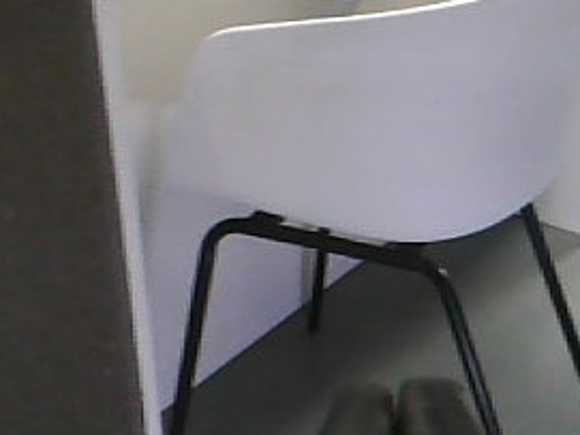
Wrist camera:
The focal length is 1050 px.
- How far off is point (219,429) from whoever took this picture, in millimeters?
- Approx. 1525 millimeters
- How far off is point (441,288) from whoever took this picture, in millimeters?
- Approx. 1111 millimeters
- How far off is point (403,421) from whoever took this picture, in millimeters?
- Approx. 104 millimeters
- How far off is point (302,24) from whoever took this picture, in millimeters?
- Approx. 916 millimeters
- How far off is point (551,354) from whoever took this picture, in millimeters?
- Approx. 1665 millimeters
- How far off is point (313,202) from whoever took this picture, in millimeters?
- Approx. 1070 millimeters
